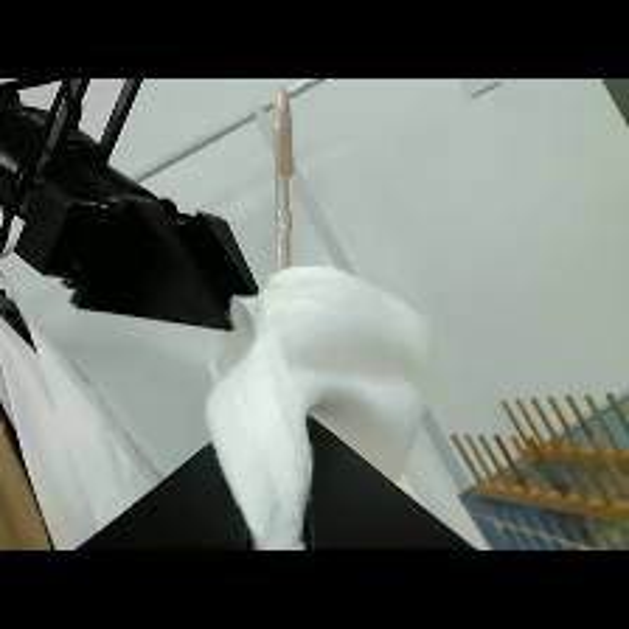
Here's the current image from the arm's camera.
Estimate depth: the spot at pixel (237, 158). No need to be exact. 4 ft
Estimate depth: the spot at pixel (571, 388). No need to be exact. 4 ft
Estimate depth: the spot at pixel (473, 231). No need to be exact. 4 ft
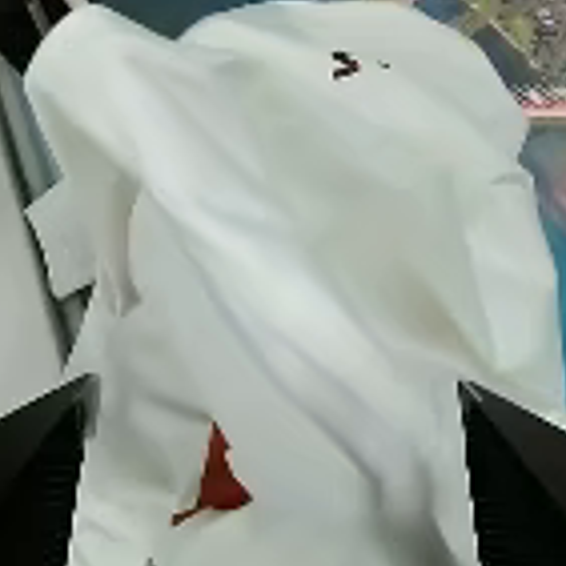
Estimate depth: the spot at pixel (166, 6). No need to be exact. 2 ft
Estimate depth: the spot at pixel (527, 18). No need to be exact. 2 ft
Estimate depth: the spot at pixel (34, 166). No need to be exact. 2 ft
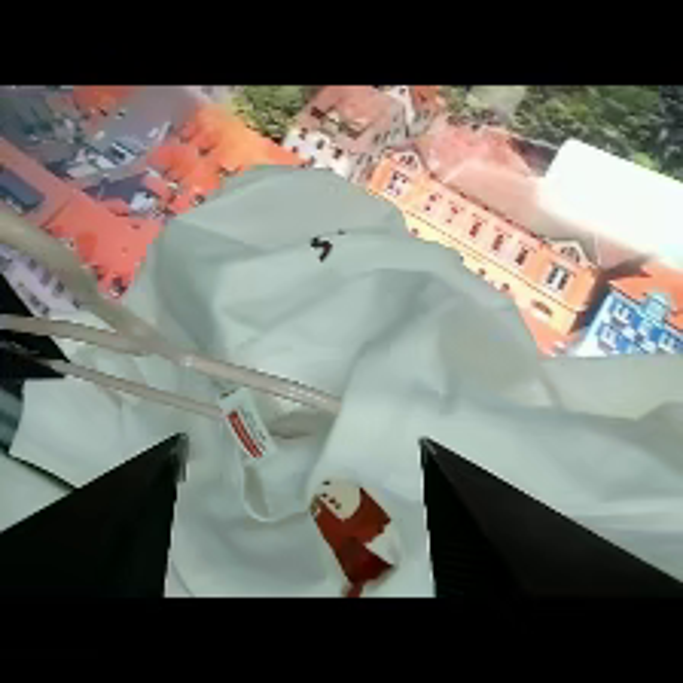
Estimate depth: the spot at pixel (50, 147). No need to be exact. 2 ft
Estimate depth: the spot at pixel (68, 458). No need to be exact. 2 ft
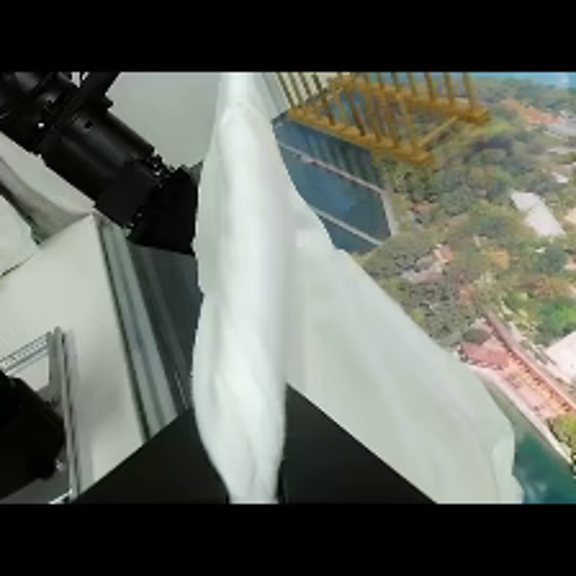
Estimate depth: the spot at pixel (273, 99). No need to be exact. 4 ft
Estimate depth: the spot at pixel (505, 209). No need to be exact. 2 ft
